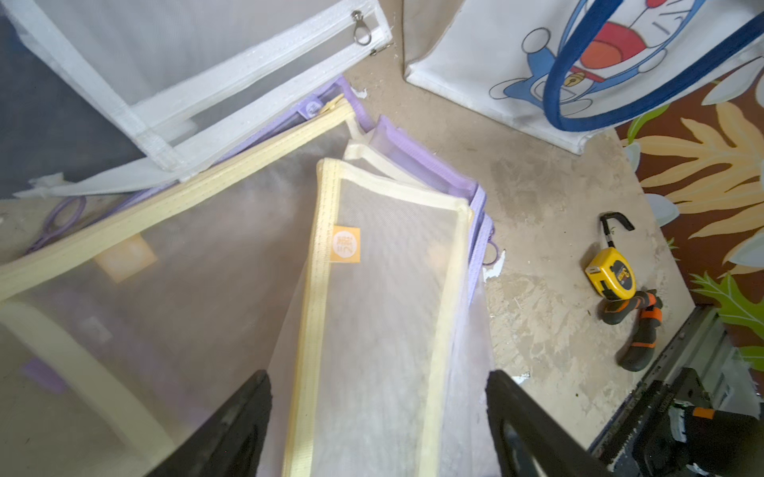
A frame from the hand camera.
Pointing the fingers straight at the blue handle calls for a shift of 15.7 cm right and 13.3 cm up.
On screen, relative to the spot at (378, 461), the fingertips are higher.
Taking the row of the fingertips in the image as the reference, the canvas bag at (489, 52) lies above it.
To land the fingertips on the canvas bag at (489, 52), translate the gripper 10.7 cm right, 12.0 cm up and 24.8 cm forward.
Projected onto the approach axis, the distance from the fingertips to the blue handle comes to 18.1 cm.
